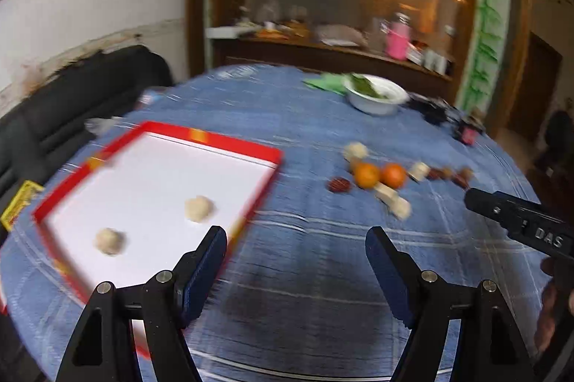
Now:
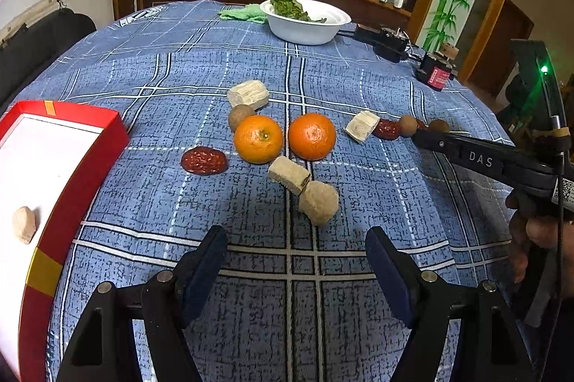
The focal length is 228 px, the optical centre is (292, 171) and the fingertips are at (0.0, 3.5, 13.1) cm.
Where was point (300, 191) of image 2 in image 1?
[392, 203]
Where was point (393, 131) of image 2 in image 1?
[437, 176]
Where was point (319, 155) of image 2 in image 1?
[398, 186]
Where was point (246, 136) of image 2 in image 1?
[362, 173]
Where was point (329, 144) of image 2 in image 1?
[403, 180]
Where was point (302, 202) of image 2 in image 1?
[393, 207]
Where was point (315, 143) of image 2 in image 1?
[397, 179]
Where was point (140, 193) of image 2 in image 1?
[303, 199]
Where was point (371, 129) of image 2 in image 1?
[424, 173]
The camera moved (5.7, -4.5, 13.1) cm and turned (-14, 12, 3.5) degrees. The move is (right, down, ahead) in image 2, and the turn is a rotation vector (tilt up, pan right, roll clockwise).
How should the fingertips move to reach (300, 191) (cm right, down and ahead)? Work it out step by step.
Match in image 1: (392, 203)
Lens distortion: too large to triangulate
Estimated depth: about 13.4 cm
Right of the camera = (x - centre x) * depth / focal length = (300 - 292) * 13.4 / 228 = 0.5 cm
Down from the camera = (y - centre y) * depth / focal length = (191 - 171) * 13.4 / 228 = 1.2 cm
Offset = (right, down, depth) - fingertips = (0.5, 1.2, 13.4) - (0.0, 3.5, 13.1) = (0.5, -2.3, 0.3) cm
Between the fingers? no
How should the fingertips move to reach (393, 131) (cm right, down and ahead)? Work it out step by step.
Match in image 1: (437, 176)
Lens distortion: too large to triangulate
Estimated depth: about 19.6 cm
Right of the camera: about 9.4 cm
Down from the camera: about -3.7 cm
Offset = (right, down, depth) - fingertips = (9.4, -3.7, 19.6) - (0.0, 3.5, 13.1) = (9.4, -7.2, 6.5) cm
Between the fingers? no
